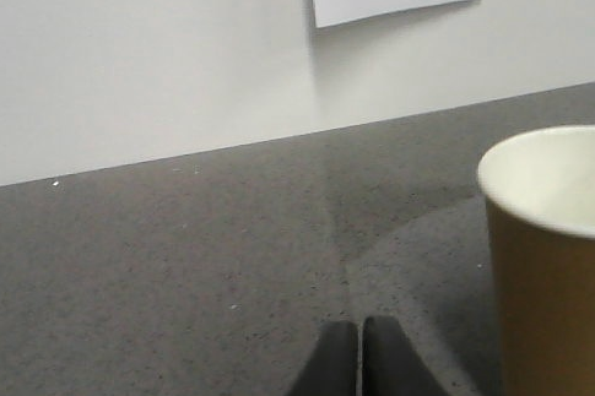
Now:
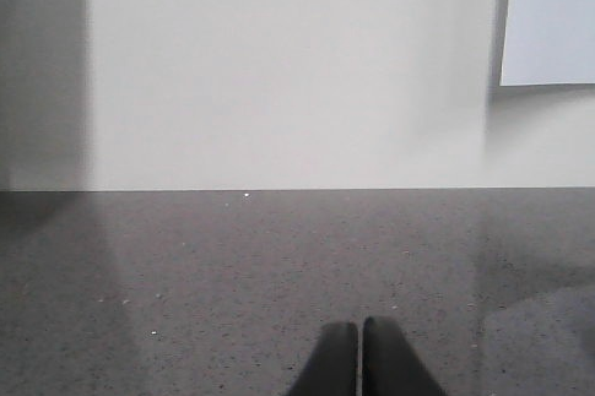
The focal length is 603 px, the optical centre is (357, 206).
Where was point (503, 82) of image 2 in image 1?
[319, 24]
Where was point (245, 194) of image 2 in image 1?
[55, 183]
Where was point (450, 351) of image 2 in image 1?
[294, 351]
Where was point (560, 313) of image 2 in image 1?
[401, 278]
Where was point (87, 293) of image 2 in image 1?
out of view
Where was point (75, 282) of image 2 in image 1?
out of view
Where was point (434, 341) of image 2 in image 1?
[277, 342]
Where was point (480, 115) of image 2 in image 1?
[304, 57]
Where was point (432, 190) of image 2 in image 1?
[268, 143]
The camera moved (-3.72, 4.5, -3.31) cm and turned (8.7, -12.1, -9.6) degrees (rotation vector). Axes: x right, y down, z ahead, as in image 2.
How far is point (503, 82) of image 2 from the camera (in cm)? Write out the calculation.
Match in image 1: (319, 24)
Lens distortion: small
Corrected for the turn = (319, 24) rotated by (-8.7, 12.1, 9.6) degrees = (469, 125)
Disparity in y = 125 - 82 = 43 px
Pixels from centre = 125 - 206 = -81 px
Depth = (focal length * move down - pixels from centre * move ahead) / disparity = (603 * 4.5 - (-81) * (-3.31)) / 43 = (2713.5 - 268.11) / 43 = 2445.39 / 43 = 56.9 cm
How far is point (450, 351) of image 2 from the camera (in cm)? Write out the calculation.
Match in image 1: (294, 351)
Lens distortion: small
Corrected for the turn = (294, 351) rotated by (-8.7, 12.1, 9.6) degrees = (389, 449)
Disparity in y = 449 - 351 = 98 px
Pixels from centre = 449 - 206 = 243 px
Depth = (focal length * move down - pixels from centre * move ahead) / disparity = (603 * 4.5 - 243 * (-3.31)) / 98 = (2713.5 - (-804.33)) / 98 = 3517.83 / 98 = 35.9 cm
